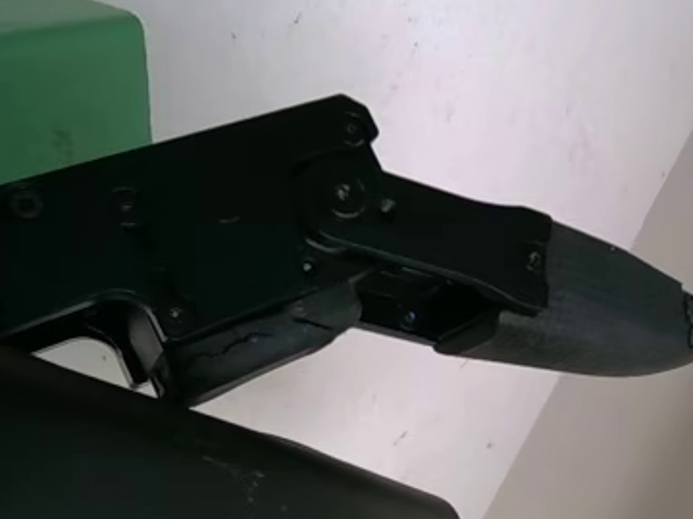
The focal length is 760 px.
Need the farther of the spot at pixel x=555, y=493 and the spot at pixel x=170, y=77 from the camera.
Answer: the spot at pixel x=555, y=493
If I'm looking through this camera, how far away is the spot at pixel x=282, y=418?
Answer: 32.7 cm
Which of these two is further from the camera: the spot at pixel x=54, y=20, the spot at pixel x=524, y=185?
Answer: the spot at pixel x=524, y=185
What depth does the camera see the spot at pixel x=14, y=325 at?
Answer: 7.5 cm
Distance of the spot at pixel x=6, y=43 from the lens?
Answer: 12.9 cm
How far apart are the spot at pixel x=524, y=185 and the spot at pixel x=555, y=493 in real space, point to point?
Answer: 31.0 cm
